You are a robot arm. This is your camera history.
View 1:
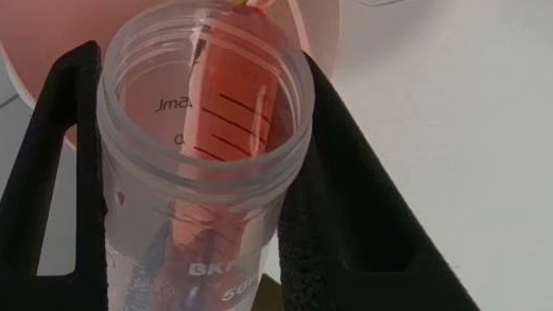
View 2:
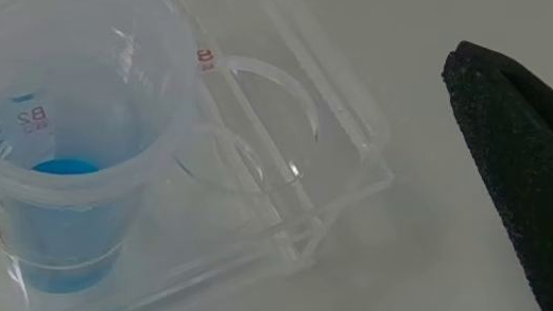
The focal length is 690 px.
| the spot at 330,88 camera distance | 23.7 centimeters. |
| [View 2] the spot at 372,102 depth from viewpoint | 23.7 centimeters. |
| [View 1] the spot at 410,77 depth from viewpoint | 28.8 centimeters. |
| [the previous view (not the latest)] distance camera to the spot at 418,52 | 28.0 centimeters. |
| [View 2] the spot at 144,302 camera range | 19.0 centimeters. |
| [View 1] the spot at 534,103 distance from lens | 27.0 centimeters. |
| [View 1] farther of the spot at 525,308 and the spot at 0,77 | The spot at 0,77. |
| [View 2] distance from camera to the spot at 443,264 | 21.6 centimeters. |
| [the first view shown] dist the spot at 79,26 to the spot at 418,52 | 14.3 centimeters. |
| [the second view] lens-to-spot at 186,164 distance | 21.2 centimeters. |
